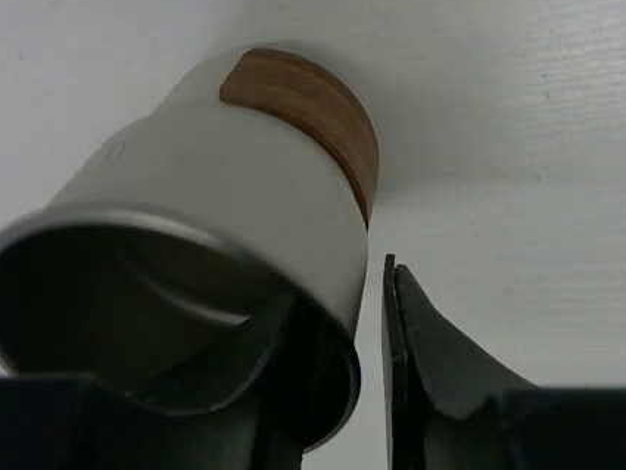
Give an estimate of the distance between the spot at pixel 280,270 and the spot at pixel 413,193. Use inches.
3.4 in
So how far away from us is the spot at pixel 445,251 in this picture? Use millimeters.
188 mm
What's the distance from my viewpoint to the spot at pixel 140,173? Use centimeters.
11.1 cm
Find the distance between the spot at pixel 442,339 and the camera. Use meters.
0.093 m
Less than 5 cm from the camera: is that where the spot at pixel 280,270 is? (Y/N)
N
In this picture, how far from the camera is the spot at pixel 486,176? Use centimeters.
16.9 cm
